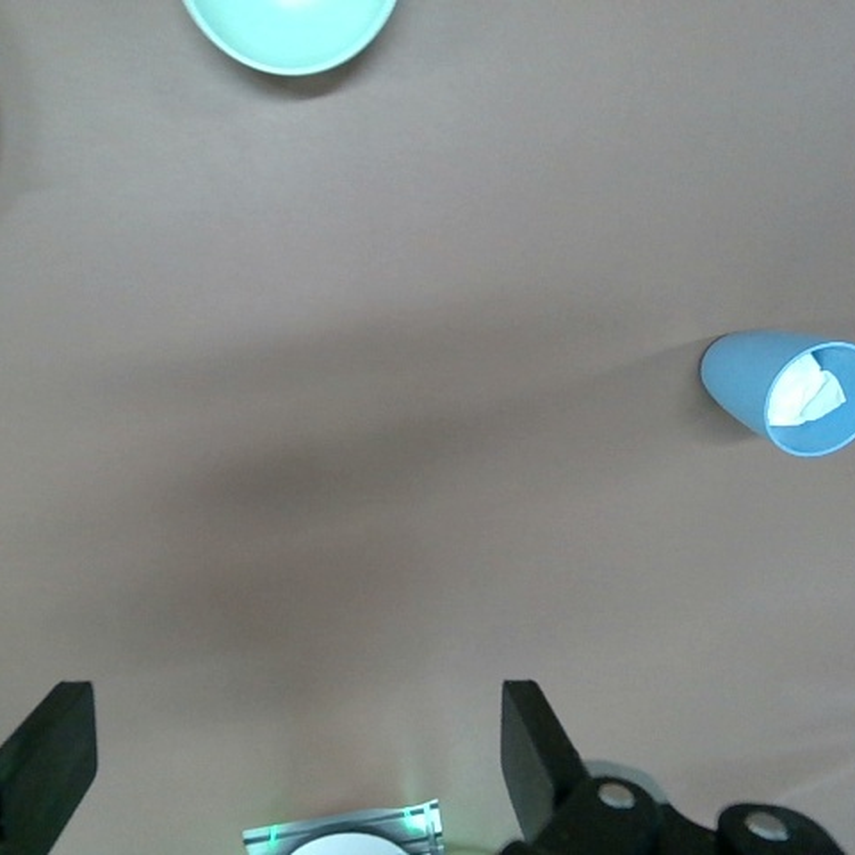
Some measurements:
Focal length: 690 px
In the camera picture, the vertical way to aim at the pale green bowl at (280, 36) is up.
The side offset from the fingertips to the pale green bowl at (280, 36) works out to 3.2 cm left.
